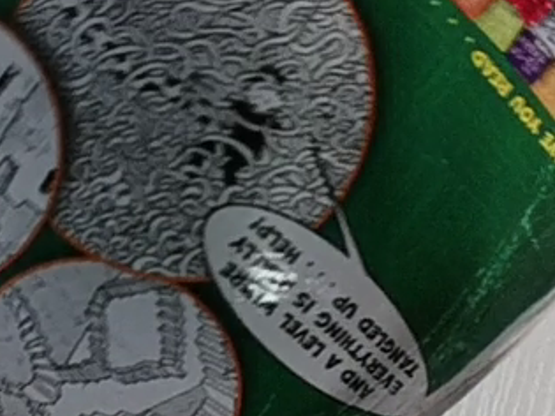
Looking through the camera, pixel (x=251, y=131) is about 8 centimetres away.
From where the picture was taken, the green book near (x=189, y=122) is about 8 centimetres away.
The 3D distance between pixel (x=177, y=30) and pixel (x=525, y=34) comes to 6 centimetres.
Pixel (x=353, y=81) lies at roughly 9 centimetres from the camera.
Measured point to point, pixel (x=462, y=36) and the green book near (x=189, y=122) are 4 centimetres apart.
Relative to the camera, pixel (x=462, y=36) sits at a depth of 9 centimetres.
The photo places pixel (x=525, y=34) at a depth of 9 centimetres.
